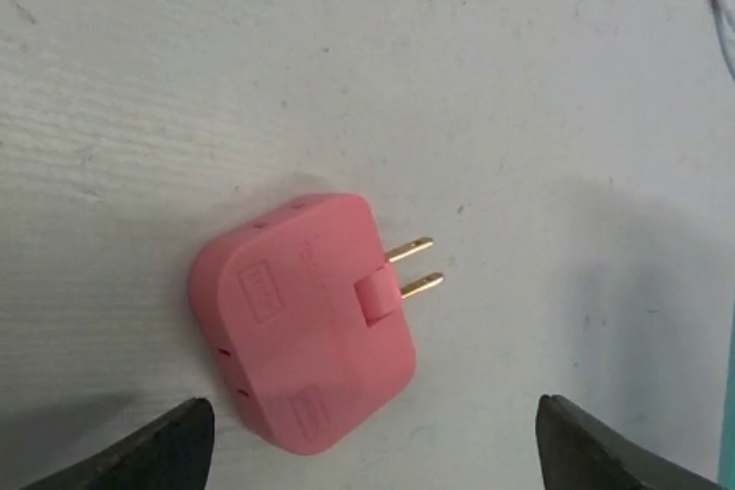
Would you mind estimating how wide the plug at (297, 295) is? 5.7 centimeters
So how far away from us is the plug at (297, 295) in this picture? 16.8 centimeters
